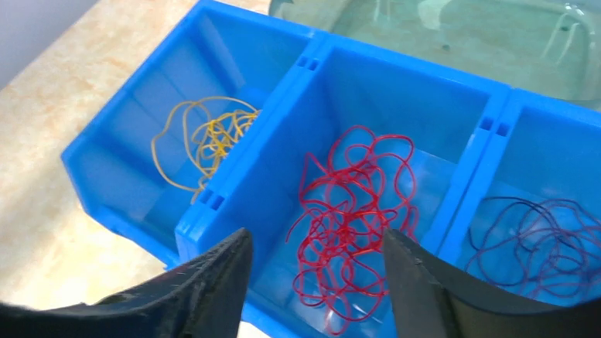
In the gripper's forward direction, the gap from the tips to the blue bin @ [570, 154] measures 9.4 cm.
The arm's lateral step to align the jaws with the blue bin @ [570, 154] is 18.1 cm to the right.
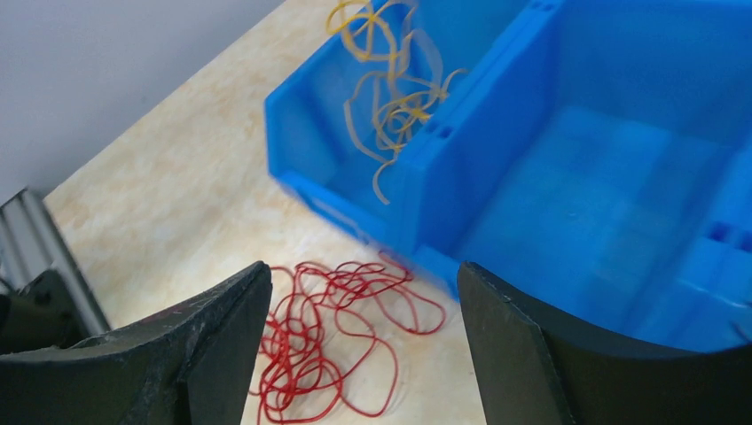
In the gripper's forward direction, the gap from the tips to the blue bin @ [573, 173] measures 15.4 cm.
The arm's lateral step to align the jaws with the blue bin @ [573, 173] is 17.1 cm to the right.
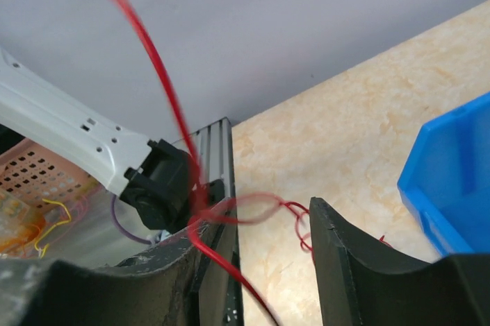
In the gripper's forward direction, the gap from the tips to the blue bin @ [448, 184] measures 9.2 cm.
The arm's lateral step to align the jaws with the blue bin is 16.8 cm to the right.
